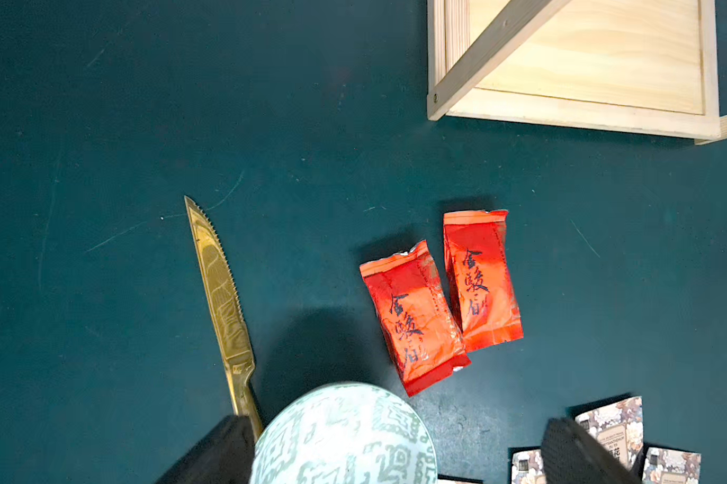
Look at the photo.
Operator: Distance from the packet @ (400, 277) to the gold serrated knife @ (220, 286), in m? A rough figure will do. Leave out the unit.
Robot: 0.12
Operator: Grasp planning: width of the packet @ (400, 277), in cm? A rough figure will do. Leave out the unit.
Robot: 5
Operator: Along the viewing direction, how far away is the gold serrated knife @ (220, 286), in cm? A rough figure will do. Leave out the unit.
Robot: 24
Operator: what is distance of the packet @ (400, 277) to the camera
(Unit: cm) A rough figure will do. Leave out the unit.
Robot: 26
